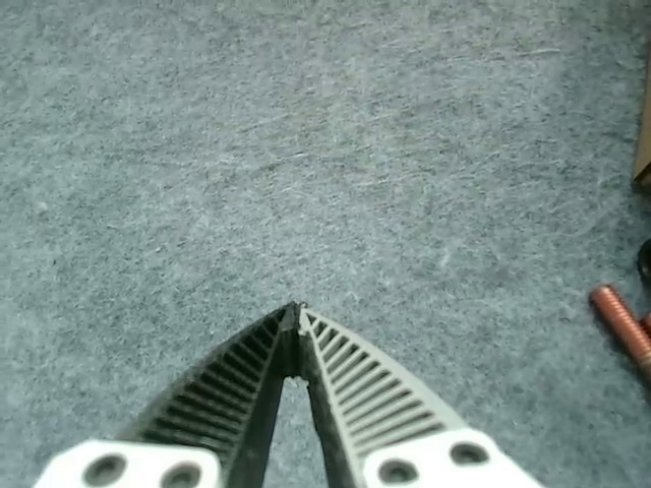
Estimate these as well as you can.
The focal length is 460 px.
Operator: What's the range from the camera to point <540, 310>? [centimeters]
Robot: Roughly 17.6cm.
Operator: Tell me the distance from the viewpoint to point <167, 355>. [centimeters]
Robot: That's 18.8cm.
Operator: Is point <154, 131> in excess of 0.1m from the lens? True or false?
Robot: true
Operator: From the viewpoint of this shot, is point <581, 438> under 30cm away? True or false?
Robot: true
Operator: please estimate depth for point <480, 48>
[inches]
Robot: Looks like 8.9in.
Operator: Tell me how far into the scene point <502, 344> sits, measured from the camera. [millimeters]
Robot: Maybe 173mm.
